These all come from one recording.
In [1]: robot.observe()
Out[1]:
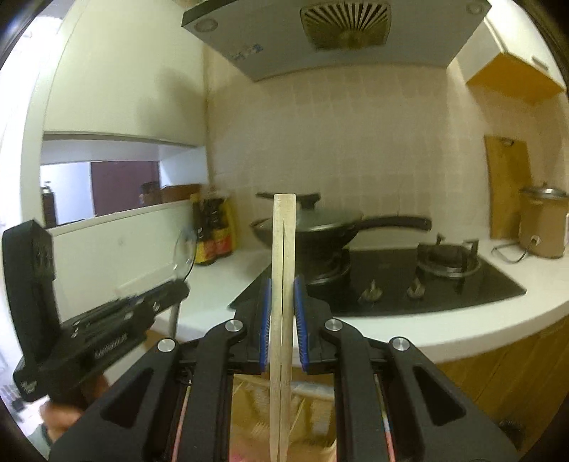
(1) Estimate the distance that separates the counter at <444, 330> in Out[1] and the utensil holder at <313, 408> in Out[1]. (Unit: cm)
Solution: 25.7 cm
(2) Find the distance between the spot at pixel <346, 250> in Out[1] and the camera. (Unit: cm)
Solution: 59.8 cm
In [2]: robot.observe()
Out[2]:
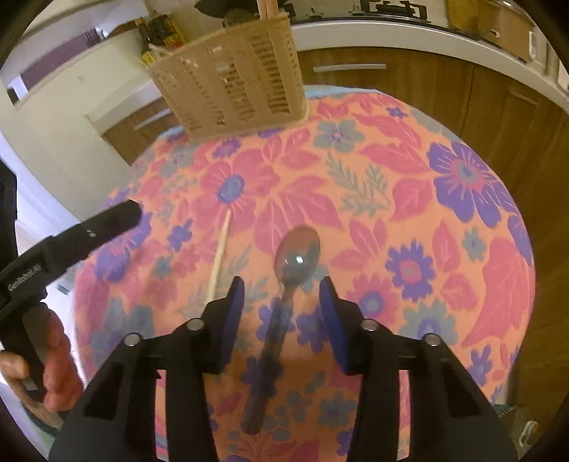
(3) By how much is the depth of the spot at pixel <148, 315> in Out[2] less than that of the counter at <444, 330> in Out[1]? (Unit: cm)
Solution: 10.3 cm
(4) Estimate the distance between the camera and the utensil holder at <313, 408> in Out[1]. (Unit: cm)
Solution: 19.1 cm
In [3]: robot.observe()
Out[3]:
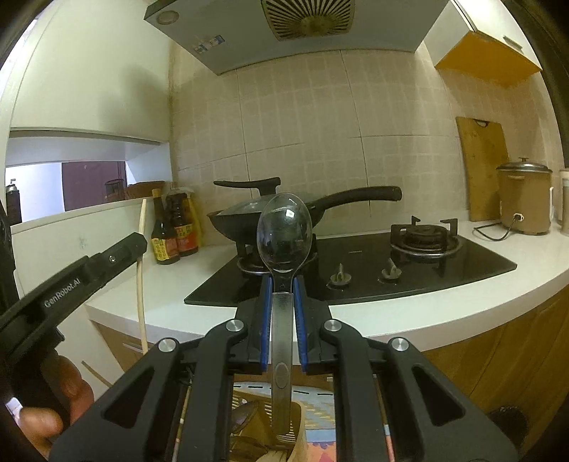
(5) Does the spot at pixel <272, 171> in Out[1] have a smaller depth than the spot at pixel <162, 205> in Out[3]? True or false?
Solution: False
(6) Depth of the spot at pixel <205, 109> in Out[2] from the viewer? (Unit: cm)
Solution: 24.1 cm
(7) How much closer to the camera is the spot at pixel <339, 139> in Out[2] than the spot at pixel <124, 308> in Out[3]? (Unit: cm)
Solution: 15.7 cm
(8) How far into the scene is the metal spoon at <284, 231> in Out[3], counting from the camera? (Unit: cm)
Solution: 13.0 cm
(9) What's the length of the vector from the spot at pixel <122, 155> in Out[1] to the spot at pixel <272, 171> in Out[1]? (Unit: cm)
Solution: 67.6 cm
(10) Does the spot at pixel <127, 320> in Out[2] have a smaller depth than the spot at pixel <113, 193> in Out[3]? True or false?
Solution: True
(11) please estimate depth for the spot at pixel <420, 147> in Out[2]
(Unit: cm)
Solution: 19.3 cm
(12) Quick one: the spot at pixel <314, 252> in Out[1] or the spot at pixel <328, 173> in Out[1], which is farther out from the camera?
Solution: The spot at pixel <328, 173> in Out[1]
